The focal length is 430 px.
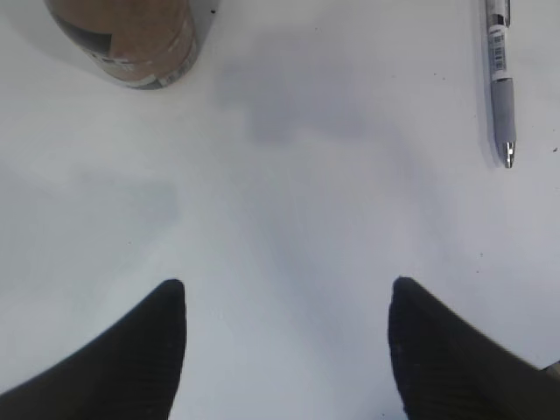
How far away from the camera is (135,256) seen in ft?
0.846

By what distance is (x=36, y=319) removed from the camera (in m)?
0.253

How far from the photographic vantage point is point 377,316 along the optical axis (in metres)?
0.273

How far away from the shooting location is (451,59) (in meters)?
0.276

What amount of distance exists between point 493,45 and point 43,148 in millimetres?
280

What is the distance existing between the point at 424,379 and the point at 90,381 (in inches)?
2.68

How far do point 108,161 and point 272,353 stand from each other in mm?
153

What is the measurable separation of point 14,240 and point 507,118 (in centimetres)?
30.6

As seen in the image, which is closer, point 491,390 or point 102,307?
point 491,390

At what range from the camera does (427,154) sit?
0.903ft

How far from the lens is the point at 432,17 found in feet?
0.901

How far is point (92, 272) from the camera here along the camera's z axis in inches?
10.06

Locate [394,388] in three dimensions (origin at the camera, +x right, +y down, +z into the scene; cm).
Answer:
(7.2, 12.2, 27.5)

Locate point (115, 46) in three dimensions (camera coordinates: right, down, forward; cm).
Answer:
(-6.9, -6.2, 18.2)

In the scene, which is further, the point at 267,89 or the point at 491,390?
the point at 267,89

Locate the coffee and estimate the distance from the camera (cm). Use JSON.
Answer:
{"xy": [132, 39], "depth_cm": 18.0}

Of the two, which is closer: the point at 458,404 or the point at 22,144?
the point at 458,404

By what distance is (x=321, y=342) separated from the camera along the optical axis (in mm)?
270
